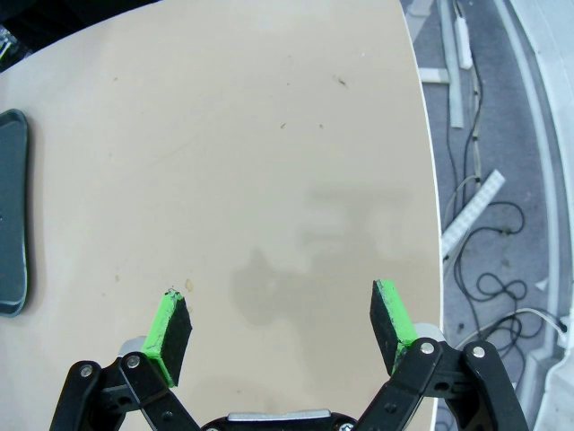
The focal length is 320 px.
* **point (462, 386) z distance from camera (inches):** 3.2
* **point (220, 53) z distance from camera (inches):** 11.2
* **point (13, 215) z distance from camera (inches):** 11.9
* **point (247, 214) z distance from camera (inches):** 11.0
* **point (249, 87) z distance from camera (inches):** 11.1
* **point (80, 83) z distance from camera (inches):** 11.8
